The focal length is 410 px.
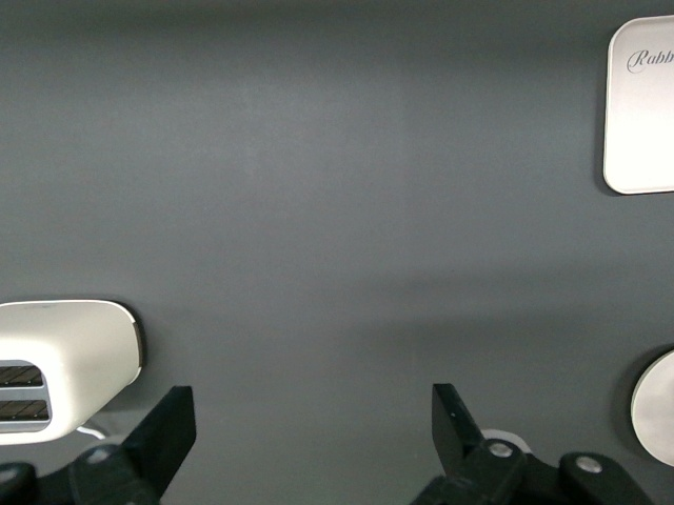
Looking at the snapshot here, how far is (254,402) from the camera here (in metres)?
0.615

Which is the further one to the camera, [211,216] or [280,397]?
[280,397]

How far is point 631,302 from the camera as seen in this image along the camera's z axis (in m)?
0.579

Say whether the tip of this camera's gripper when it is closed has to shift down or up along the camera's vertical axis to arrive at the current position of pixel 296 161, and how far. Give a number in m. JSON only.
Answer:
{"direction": "up", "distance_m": 0.192}

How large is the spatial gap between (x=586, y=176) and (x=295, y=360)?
48.1 centimetres

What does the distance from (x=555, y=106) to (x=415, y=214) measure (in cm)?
23.0

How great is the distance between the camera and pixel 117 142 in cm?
55.1

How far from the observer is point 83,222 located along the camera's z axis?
0.571m

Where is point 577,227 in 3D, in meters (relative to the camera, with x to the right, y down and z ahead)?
(0.329, -0.041, 0.562)

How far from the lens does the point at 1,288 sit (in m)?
0.590

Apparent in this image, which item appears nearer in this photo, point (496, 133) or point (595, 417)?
point (496, 133)

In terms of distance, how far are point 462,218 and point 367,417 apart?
32.7 cm

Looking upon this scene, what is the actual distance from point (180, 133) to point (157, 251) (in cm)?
16.9

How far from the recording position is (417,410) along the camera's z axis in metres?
0.613

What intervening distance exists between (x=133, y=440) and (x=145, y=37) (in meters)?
0.568

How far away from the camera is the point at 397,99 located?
21.14 inches

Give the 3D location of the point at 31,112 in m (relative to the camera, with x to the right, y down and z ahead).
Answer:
(-0.417, -0.196, 0.546)

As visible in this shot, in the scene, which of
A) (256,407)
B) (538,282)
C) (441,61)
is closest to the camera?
(441,61)

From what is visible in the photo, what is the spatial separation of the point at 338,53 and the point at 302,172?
160 millimetres

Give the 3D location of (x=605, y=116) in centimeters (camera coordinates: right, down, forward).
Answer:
(35.1, -18.7, 53.6)

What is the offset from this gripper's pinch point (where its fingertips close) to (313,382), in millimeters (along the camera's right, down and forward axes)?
(-30, 125, 444)

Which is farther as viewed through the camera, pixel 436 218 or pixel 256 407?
pixel 256 407

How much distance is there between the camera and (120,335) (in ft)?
1.795

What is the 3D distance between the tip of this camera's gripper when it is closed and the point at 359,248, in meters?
0.416

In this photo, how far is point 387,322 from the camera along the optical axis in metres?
0.590

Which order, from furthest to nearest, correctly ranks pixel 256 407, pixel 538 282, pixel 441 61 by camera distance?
pixel 256 407
pixel 538 282
pixel 441 61

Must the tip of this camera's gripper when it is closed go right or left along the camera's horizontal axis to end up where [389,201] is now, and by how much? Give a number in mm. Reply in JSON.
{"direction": "right", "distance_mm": 77}
